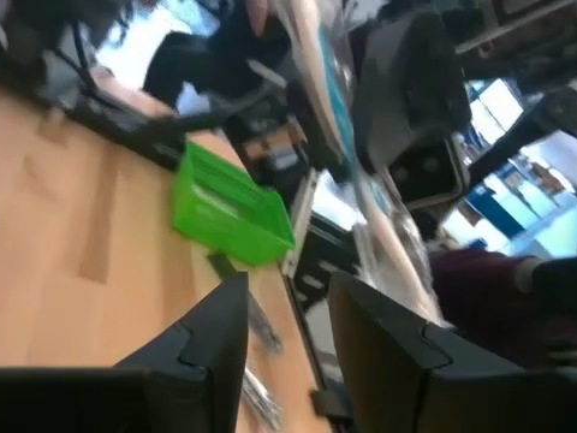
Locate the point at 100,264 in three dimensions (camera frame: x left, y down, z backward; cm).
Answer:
(15.7, 4.0, -31.4)

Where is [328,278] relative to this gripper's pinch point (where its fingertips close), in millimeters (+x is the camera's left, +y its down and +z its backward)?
(-70, 92, -604)

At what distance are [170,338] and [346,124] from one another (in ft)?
0.345

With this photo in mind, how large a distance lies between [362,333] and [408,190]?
0.575 feet

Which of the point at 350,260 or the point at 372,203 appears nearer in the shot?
the point at 372,203

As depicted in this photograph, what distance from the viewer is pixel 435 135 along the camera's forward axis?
18.9 centimetres

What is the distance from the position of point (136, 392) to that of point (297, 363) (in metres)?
0.401

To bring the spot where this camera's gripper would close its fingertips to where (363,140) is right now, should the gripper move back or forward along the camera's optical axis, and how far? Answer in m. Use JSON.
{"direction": "forward", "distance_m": 0.032}

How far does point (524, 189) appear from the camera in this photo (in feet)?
11.378

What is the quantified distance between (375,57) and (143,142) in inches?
14.39

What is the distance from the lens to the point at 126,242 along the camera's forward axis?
35.3cm

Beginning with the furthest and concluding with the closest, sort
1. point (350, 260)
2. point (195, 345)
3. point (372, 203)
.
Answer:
point (350, 260)
point (372, 203)
point (195, 345)

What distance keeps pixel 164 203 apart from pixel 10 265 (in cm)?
19.4

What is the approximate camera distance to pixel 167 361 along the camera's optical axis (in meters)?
0.056

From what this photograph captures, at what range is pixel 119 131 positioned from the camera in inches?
17.49

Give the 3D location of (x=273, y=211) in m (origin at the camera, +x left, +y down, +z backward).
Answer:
(0.021, -0.007, -0.522)

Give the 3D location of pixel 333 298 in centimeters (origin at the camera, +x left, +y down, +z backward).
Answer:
(-1.1, 2.1, -10.1)

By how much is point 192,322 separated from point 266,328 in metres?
0.354

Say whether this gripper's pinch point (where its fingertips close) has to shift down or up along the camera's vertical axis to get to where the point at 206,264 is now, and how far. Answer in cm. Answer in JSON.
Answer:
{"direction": "down", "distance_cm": 3.1}

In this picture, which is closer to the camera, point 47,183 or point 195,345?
point 195,345

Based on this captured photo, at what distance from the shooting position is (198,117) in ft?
1.533

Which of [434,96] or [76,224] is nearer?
[434,96]

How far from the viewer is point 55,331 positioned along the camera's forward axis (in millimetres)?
248

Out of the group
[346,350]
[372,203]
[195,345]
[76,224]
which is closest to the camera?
[195,345]

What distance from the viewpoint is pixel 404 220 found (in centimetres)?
16.0

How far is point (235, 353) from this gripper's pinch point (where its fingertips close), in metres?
0.037

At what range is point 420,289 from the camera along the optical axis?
0.152m
